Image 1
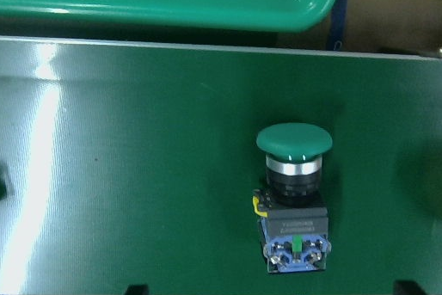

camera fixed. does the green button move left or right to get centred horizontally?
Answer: Left.
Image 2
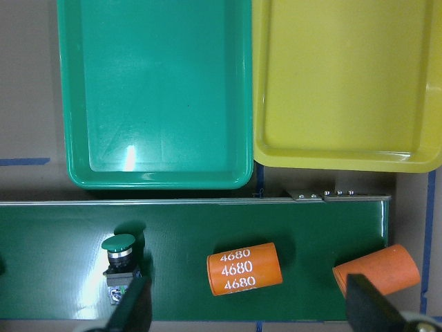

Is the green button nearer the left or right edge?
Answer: Left.
